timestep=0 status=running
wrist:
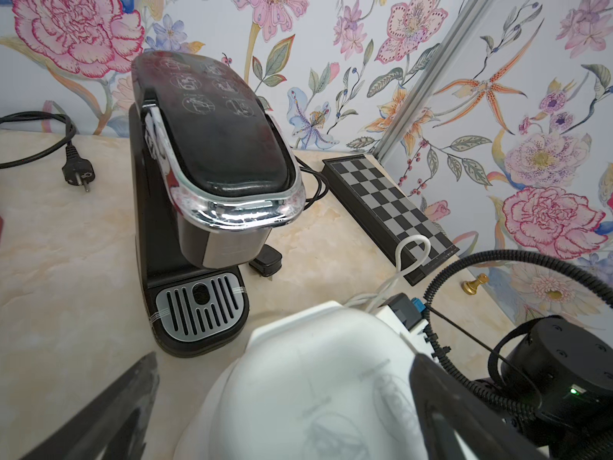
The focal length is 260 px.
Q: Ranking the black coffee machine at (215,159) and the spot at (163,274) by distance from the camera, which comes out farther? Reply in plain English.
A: As for the black coffee machine at (215,159) and the spot at (163,274), the farther away is the spot at (163,274).
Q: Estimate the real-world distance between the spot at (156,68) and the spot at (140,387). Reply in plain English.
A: The actual distance between the spot at (156,68) and the spot at (140,387) is close to 21.0 centimetres.
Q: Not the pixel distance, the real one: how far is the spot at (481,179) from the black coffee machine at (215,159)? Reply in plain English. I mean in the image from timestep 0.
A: A straight line from the spot at (481,179) to the black coffee machine at (215,159) would be 70.2 centimetres long.
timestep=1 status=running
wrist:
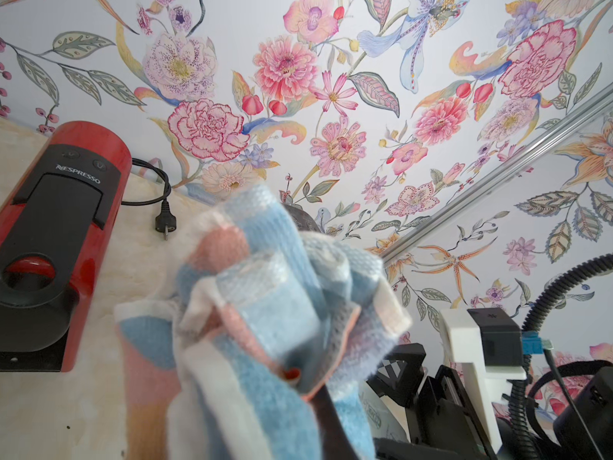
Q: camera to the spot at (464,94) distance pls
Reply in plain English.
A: From the viewpoint of this photo, the spot at (464,94) is 62.1 centimetres away.
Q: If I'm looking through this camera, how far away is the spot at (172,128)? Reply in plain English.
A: The distance from the camera to the spot at (172,128) is 49.6 centimetres.
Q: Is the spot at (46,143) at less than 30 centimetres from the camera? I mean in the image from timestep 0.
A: No
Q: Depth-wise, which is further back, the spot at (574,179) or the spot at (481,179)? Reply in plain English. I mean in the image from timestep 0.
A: Between the spot at (574,179) and the spot at (481,179), the object deeper in the scene is the spot at (481,179).
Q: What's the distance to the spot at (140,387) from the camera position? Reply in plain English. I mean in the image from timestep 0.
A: The spot at (140,387) appears at a camera distance of 7.9 centimetres.
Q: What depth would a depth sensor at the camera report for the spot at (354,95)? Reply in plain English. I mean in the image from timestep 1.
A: Relative to the camera, the spot at (354,95) sits at a depth of 55.1 centimetres.
